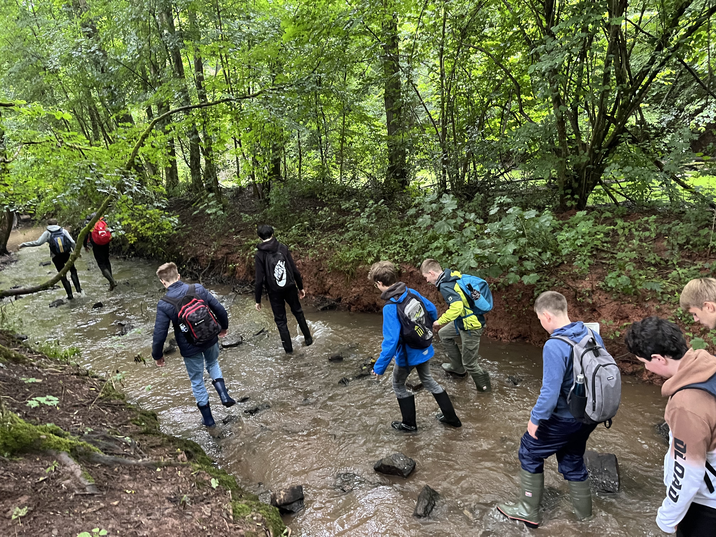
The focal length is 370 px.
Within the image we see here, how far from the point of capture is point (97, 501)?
103 inches

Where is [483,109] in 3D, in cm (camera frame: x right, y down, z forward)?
(301, -383, 887)

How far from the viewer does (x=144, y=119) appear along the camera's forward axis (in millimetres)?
14594

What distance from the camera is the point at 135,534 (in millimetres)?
2434

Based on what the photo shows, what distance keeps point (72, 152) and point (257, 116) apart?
3858 mm

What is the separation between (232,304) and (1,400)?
6.73 m

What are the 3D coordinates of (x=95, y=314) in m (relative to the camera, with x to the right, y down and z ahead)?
(-6.63, 1.17, 9.30)

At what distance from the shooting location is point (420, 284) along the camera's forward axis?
7.85 meters

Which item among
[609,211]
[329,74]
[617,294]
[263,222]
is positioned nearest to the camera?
[617,294]

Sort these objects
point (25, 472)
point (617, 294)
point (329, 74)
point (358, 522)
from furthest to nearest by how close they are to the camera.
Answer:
1. point (329, 74)
2. point (617, 294)
3. point (358, 522)
4. point (25, 472)

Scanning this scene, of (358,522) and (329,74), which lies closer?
(358,522)

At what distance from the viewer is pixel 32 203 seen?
703 centimetres

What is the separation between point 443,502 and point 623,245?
17.1 feet

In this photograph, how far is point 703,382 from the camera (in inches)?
70.7

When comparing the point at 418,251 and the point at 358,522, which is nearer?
the point at 358,522

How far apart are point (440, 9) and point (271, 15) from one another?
5.46 m

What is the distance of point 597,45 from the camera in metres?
5.96

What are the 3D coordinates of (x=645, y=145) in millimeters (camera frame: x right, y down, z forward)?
(5335, -2283, 6832)

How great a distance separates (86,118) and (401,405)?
22058 millimetres

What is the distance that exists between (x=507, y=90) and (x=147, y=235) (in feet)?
37.9

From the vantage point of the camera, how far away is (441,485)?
147 inches

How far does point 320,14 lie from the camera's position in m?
8.59

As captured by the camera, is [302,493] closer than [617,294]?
Yes
